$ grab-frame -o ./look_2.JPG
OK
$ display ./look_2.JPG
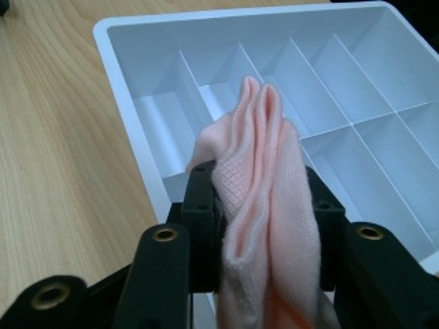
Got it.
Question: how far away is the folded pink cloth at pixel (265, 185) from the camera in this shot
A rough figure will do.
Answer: 8 cm

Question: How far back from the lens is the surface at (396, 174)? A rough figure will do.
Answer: 29 cm

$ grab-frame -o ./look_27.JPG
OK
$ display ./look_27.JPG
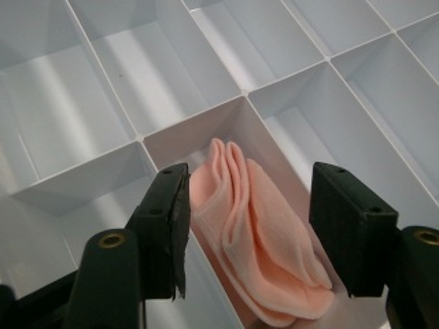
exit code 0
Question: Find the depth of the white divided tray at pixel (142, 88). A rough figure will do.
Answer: 21 cm

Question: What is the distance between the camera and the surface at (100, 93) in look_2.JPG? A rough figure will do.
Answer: 28 cm

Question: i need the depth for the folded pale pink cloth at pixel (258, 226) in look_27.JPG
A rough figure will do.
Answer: 14 cm

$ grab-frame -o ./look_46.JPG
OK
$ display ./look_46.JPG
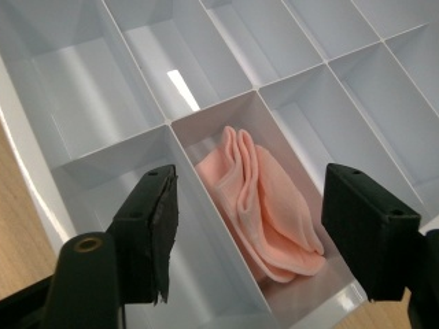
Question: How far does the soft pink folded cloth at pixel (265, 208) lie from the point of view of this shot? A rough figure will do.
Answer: 17 cm

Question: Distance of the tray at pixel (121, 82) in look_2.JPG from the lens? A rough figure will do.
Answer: 19 cm

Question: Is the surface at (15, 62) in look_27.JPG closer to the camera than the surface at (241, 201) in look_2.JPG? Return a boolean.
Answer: false

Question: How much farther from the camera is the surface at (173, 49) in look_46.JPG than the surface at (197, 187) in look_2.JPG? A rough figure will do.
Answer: 15 cm

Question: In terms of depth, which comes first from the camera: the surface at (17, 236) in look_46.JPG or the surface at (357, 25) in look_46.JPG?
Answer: the surface at (17, 236) in look_46.JPG

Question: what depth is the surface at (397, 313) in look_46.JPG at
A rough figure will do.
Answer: 21 cm

